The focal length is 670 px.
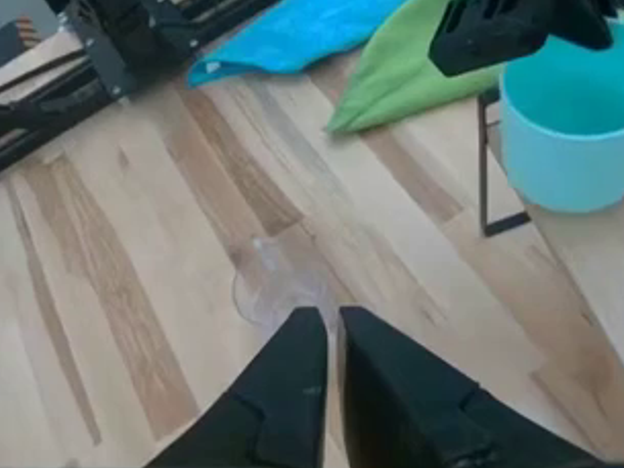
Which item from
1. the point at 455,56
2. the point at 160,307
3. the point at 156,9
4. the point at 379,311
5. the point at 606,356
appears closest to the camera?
the point at 455,56

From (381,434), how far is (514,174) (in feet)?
1.198

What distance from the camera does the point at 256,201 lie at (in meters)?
0.671

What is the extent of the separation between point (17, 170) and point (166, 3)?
27.3 centimetres

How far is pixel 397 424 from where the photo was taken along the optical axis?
2.82 inches

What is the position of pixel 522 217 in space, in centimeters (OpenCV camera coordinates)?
(18.2, -1.5, 59.4)

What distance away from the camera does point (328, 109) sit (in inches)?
27.89

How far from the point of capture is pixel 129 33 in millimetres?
746

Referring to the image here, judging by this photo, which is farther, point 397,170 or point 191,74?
point 191,74

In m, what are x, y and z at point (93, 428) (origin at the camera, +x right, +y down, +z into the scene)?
(-0.198, 0.175, 0.590)

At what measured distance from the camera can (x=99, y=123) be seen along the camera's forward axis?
0.783 m

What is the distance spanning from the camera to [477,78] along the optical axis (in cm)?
66.0

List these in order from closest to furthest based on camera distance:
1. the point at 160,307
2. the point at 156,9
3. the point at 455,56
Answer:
the point at 455,56, the point at 160,307, the point at 156,9

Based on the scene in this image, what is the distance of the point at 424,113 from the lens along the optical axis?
677 mm

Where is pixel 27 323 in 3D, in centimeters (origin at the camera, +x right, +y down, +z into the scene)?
(-29.2, 9.2, 66.5)

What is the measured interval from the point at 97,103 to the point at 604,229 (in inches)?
23.44

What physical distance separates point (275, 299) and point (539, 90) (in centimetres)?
30.4

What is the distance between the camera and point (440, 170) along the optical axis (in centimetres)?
63.8

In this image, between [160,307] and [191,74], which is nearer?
[160,307]

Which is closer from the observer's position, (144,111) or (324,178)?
(324,178)

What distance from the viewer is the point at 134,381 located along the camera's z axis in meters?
0.604

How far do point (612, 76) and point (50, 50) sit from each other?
0.734 metres

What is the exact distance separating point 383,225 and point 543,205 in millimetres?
214
